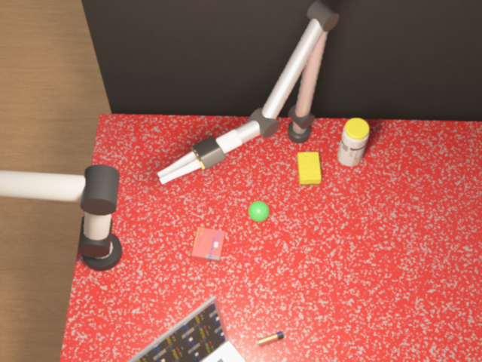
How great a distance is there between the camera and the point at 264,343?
1625mm

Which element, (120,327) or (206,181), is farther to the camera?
(206,181)

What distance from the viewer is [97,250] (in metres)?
1.639

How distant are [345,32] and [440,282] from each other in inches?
28.92

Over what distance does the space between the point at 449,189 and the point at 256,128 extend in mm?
631

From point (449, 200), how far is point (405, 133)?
245 mm

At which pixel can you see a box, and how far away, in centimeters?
[208,245], 174.4 centimeters

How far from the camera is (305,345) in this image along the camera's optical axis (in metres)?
1.637

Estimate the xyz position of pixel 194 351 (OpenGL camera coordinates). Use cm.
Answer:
(-10.8, -39.6, -154.5)

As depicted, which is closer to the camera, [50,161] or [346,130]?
[346,130]

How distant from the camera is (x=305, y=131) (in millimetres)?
1924

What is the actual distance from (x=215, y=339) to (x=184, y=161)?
0.437 meters

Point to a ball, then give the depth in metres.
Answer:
[258, 211], 1.768 metres

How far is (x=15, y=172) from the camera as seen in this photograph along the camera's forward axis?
1.511 meters

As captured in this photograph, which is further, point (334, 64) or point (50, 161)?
point (50, 161)

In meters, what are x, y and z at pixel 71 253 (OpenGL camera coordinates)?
(-0.662, -0.285, -2.598)

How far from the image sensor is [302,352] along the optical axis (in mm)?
1629

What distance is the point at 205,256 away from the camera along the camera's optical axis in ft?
5.672

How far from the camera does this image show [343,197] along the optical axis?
1.853m
